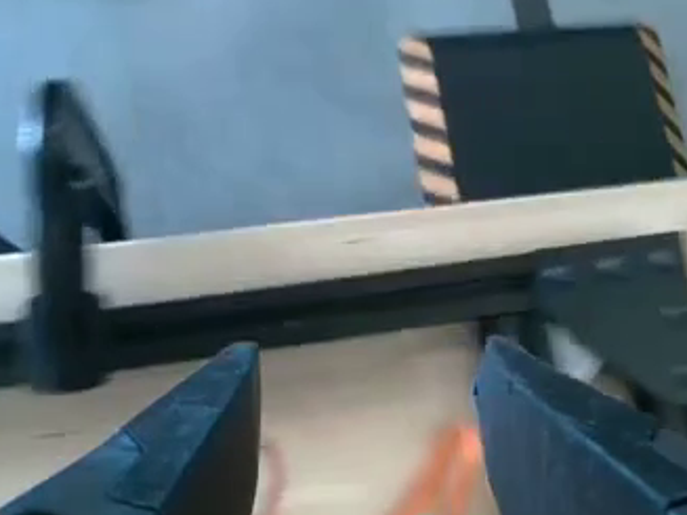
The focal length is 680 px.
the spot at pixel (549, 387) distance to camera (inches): 3.4
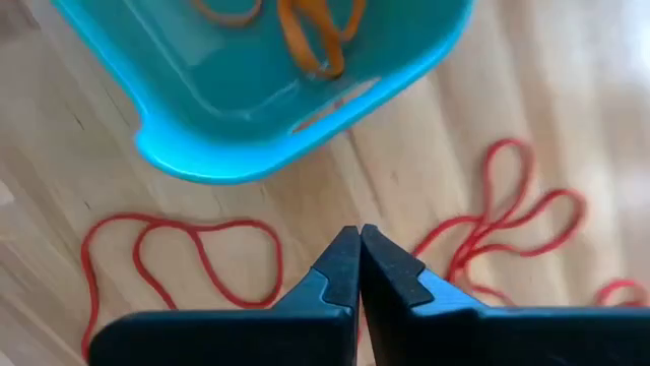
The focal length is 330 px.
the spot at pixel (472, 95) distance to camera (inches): 6.3
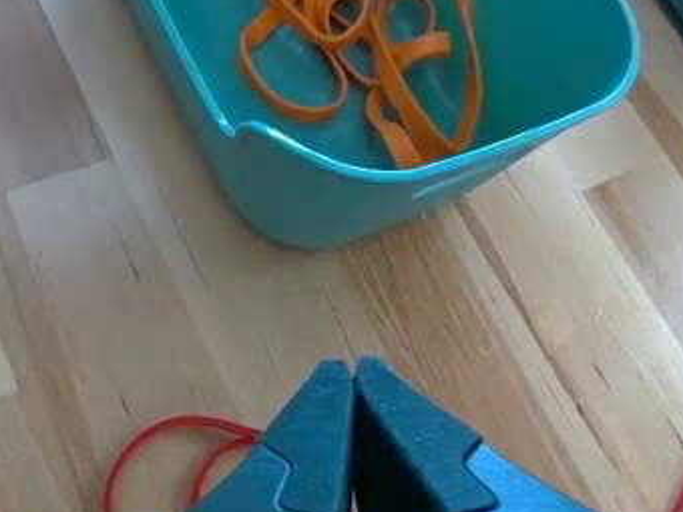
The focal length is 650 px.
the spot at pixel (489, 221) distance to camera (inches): 8.0
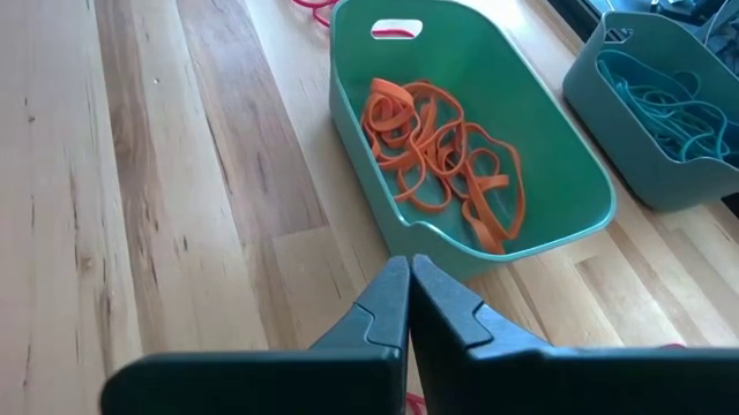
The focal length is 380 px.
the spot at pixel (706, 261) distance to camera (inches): 10.2
